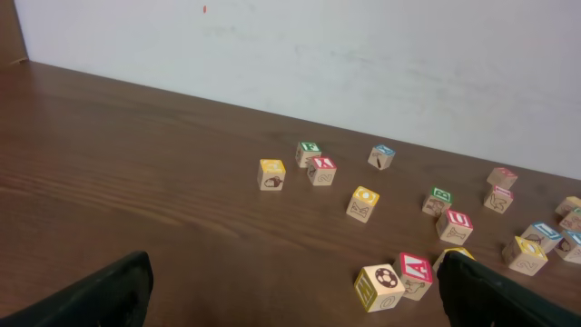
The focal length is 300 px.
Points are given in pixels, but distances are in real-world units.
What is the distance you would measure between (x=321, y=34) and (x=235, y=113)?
0.708ft

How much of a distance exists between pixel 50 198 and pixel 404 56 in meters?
0.566

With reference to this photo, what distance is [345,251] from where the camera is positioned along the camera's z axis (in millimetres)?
330

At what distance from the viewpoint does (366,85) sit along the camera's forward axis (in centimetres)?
57.2

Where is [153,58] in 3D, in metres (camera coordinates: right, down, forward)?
(-0.269, -0.204, 0.567)

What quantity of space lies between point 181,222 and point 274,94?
352mm

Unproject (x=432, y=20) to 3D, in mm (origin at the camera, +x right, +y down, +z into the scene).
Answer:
(242, -249, 507)

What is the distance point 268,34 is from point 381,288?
1.497 ft

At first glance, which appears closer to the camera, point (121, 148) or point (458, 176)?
point (121, 148)

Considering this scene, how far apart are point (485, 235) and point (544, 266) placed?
0.072 m

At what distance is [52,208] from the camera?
295mm

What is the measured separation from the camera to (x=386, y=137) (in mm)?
628

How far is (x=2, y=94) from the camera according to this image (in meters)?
0.457

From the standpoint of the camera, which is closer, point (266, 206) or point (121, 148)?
point (266, 206)

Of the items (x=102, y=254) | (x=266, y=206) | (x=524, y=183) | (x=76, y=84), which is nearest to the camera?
(x=102, y=254)

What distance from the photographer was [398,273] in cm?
28.7

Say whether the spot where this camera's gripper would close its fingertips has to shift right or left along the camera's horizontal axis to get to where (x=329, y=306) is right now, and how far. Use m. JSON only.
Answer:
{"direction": "right", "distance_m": 0.035}

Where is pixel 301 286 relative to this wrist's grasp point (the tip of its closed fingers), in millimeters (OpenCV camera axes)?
(9, 83, 185)

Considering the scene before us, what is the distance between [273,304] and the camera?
258 millimetres

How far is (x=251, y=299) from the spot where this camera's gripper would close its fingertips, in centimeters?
18.8

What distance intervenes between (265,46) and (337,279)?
0.426 meters

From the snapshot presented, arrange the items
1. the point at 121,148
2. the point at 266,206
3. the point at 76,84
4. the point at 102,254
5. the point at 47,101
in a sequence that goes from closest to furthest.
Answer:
the point at 102,254, the point at 266,206, the point at 121,148, the point at 47,101, the point at 76,84

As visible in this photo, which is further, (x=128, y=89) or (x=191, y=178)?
(x=128, y=89)

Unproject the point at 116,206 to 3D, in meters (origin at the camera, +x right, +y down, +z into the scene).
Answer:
(-0.190, 0.046, 0.315)

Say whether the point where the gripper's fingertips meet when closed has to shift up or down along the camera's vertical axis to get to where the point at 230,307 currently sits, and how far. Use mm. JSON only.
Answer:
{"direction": "down", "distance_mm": 88}

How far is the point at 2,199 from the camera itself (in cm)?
29.3

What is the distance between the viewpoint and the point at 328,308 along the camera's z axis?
0.267m
